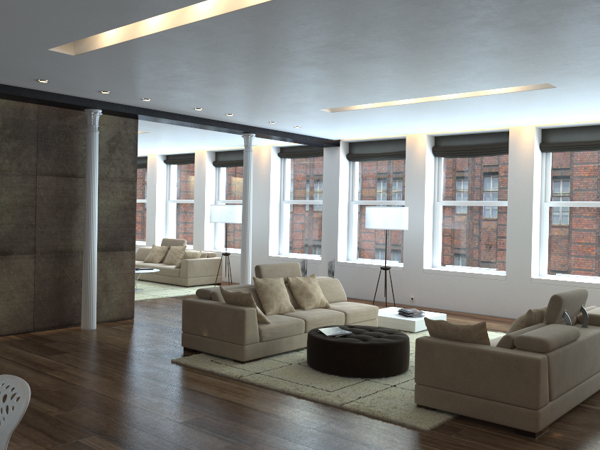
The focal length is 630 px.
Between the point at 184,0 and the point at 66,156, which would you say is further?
the point at 66,156

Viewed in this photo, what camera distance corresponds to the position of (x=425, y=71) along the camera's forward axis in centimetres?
613

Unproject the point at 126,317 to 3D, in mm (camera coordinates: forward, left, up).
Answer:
(8971, 2493, -1336)

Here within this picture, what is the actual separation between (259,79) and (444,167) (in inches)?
214

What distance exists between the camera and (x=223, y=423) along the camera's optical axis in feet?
15.5

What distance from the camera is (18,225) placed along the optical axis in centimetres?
770

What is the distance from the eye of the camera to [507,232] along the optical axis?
397 inches

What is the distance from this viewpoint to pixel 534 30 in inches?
187

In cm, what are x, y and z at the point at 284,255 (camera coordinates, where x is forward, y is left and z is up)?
(1346, 33, -65)

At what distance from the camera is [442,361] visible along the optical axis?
16.6ft

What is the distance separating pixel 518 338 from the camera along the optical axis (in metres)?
4.89

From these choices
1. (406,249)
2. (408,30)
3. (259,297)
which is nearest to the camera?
(408,30)

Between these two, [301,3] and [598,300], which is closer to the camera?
[301,3]

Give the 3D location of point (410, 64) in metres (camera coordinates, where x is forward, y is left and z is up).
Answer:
(5.88, -1.03, 1.49)

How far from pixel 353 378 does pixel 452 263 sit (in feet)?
17.9

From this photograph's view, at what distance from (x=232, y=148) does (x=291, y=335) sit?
7.70 meters

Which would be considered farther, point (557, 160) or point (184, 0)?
point (557, 160)

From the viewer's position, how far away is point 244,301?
662 cm

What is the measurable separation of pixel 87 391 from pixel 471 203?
7.41 m

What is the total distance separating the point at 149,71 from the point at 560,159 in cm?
667

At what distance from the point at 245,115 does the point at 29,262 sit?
11.7ft

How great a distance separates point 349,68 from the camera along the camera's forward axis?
605 centimetres

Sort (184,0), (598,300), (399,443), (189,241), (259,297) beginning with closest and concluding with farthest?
1. (184,0)
2. (399,443)
3. (259,297)
4. (598,300)
5. (189,241)
